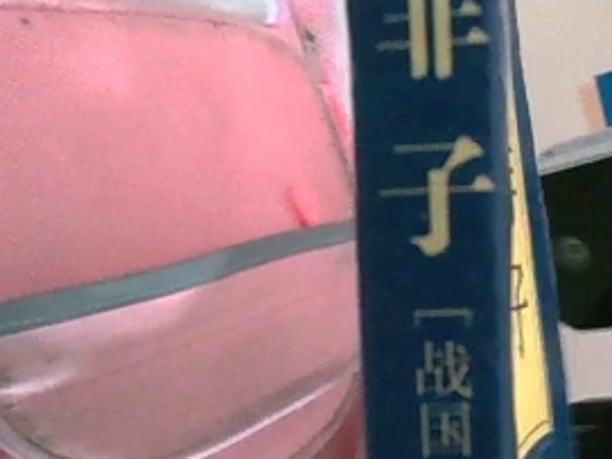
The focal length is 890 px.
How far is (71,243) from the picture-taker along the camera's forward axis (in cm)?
28.1

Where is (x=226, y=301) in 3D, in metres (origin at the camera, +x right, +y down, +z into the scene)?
(-0.027, 0.026, 0.324)

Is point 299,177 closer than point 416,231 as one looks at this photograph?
No

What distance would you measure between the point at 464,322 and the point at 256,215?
1.051 ft

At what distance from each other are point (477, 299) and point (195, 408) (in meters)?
0.25

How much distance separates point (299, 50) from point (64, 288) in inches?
9.09

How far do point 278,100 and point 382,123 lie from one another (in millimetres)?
362

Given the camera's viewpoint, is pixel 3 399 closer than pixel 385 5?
No

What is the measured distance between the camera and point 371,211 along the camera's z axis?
0.177 ft

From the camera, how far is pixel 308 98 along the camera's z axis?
439 mm

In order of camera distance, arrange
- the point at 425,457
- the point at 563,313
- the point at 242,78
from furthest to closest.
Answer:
the point at 242,78
the point at 563,313
the point at 425,457

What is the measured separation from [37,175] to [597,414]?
0.18m

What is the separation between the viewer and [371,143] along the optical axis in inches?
2.14

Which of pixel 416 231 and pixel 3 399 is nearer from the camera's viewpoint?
pixel 416 231

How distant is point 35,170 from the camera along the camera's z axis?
28.1 cm

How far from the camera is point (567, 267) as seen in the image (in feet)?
0.66

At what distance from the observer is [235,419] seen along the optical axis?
0.986ft

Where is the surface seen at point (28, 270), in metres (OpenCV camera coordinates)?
(-0.076, 0.012, 0.262)

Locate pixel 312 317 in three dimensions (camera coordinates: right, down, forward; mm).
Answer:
(3, 36, 364)

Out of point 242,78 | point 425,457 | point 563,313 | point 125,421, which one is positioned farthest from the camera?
point 242,78

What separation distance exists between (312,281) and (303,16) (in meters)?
0.17

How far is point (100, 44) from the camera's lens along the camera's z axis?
327mm

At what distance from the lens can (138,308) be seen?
0.29 meters
